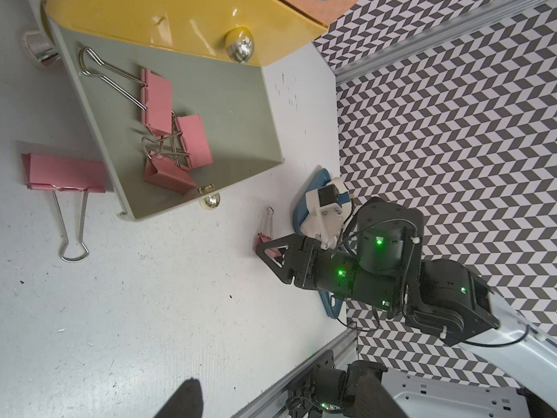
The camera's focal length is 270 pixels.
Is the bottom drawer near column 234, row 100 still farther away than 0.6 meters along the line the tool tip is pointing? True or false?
false

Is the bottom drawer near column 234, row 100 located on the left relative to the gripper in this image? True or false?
true

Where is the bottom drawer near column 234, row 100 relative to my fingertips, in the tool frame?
0.037 meters left, 0.075 meters up, 0.289 meters forward

